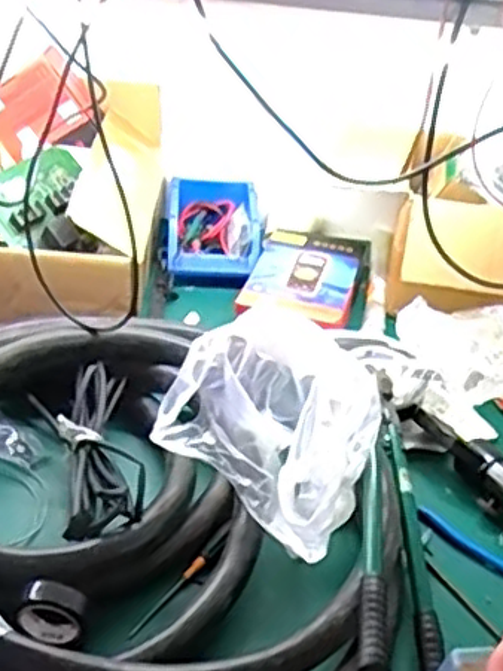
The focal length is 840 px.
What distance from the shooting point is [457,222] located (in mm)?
1047

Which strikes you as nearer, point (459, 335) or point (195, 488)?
point (195, 488)

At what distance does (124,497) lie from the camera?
0.730 m

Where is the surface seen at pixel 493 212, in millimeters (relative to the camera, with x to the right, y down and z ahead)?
(293, -149, 1034)

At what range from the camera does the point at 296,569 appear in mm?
783

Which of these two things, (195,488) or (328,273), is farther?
(328,273)

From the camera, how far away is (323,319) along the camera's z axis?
3.314ft

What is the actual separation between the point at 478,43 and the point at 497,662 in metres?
0.658

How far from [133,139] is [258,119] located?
0.195 metres

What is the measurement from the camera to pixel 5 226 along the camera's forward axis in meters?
1.049

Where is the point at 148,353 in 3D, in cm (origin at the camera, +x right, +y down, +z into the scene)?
(-11.1, 1.9, 89.7)

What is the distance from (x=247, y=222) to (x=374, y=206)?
22.0 cm

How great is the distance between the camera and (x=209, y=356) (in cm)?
79.4

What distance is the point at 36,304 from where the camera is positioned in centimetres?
103.2

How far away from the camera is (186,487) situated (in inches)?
31.42

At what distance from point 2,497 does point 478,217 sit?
0.642 m

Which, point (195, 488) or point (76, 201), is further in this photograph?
point (76, 201)

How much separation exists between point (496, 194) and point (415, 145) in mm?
209

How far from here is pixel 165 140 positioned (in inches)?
47.85

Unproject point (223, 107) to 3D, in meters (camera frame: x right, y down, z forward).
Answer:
(-0.041, -0.332, 1.242)

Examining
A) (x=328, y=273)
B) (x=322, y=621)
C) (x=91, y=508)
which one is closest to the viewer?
(x=322, y=621)

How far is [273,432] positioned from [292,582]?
0.147 meters

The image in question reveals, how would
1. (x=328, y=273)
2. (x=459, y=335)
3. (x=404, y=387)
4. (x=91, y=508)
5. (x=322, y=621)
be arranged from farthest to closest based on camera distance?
(x=328, y=273), (x=459, y=335), (x=404, y=387), (x=91, y=508), (x=322, y=621)
